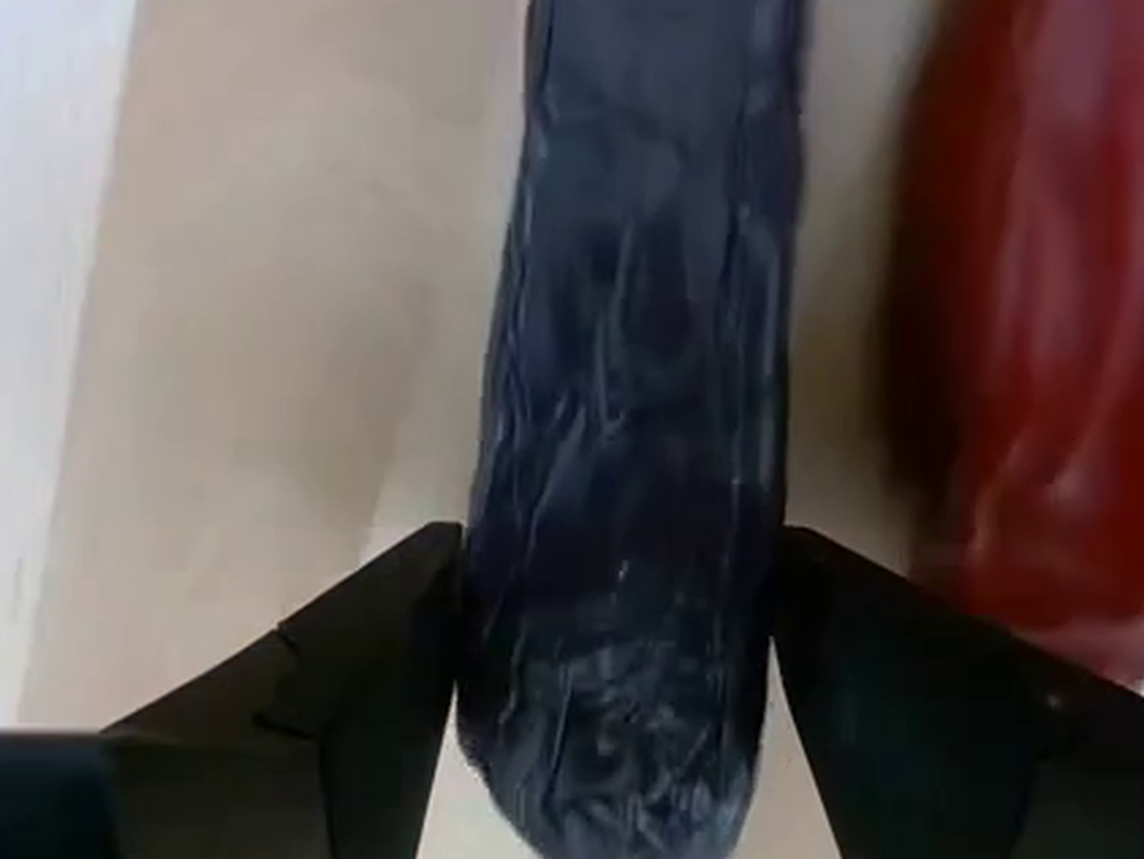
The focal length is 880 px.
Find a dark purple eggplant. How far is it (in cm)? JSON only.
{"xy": [615, 324], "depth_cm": 9.1}
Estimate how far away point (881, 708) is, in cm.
7.7
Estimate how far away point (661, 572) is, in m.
0.091
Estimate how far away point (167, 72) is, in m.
0.116
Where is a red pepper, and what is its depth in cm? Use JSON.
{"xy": [1131, 324], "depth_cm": 9.9}
